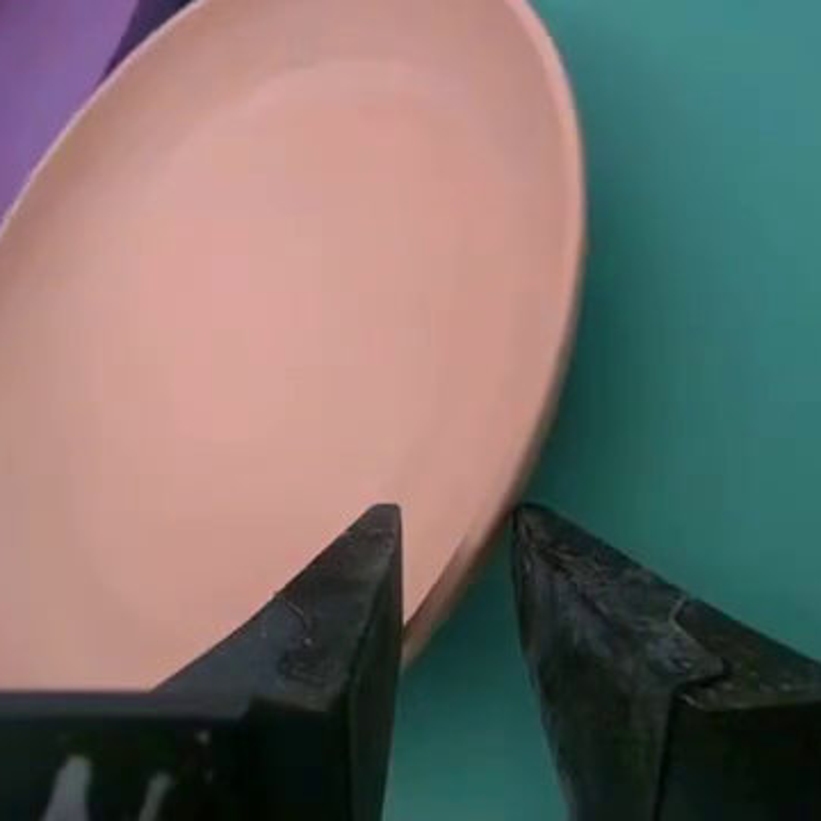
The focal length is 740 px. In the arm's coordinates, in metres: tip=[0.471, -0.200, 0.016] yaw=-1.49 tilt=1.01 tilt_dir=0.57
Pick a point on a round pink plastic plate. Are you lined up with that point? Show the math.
Round pink plastic plate: pixel (254, 354)
Spot straight below the gripper: (469, 546)
Offset right in the image ≈ -0.065 m
Offset up in the image ≈ 0.064 m
Image right, in the arm's axes = (cos(yaw), sin(yaw)) = (cos(-1.49), sin(-1.49)) = (0.081, -0.997)
Image up, in the arm's axes = (-sin(yaw), cos(yaw)) = (0.997, 0.081)
Move = offset right * image right + offset up * image up = -0.065 * (0.081, -0.997) + 0.064 * (0.997, 0.081) = (0.059, 0.070) m
Target = tip + move = (0.471, -0.200) + (0.059, 0.070) = (0.530, -0.130) m
Distance to move = sqrt(0.059^2 + 0.070^2) = 0.092 m
Lined up (within 0.02 m)? 0.092 >= 0.02, so no
